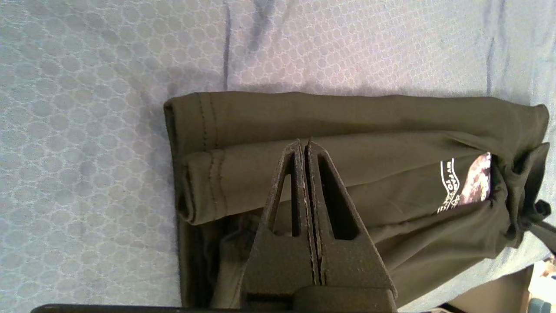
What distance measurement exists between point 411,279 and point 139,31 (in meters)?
0.332

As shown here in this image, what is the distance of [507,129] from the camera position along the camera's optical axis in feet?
1.249

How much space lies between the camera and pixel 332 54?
213 mm

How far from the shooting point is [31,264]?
0.128m

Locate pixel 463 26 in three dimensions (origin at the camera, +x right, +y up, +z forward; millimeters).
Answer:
(210, 154, 319)

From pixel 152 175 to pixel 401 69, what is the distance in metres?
0.234

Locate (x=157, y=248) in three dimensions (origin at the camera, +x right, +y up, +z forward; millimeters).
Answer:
(-66, -48, 158)

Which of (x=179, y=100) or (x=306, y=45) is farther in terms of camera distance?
(x=306, y=45)

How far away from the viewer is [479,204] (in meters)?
0.364

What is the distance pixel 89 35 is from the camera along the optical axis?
0.428 ft

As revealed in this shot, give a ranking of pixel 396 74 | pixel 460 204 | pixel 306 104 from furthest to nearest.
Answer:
pixel 460 204
pixel 396 74
pixel 306 104

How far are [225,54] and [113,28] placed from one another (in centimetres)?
5.7

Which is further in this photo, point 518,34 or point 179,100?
point 518,34

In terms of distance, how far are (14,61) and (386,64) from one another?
0.250m

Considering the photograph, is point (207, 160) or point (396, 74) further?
point (396, 74)

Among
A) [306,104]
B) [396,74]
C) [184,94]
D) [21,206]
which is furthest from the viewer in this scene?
[396,74]

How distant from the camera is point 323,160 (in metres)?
0.108

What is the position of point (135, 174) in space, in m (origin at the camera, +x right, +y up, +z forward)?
(-0.073, -0.006, 0.146)

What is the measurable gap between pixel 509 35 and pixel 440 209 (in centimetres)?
27.8

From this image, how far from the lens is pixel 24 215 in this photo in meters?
0.125

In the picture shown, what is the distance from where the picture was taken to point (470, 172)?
13.96 inches

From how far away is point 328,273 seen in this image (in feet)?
0.233
